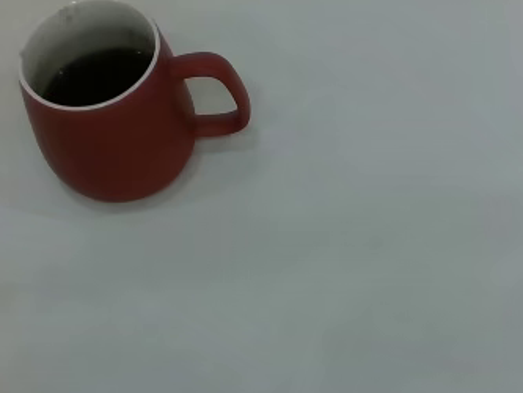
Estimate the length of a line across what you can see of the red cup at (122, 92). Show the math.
Real size ≈ 11.3 cm
Edge pixels: (60, 10), (181, 170)
Size in pixels = √((181 − 60)² + (170 − 10)²) = 201 px
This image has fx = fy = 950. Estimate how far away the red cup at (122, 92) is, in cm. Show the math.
Distance from the camera = focal length × real size ÷ size in pixels = 950 × 11.3 ÷ 201 = 53.4 cm
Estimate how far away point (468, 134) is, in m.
0.571
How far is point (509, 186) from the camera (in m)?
0.550
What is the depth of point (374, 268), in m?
0.532
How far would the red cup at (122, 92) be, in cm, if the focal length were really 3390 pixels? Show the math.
Distance from the camera = focal length × real size ÷ size in pixels = 3390 × 11.3 ÷ 201 = 190.6 cm
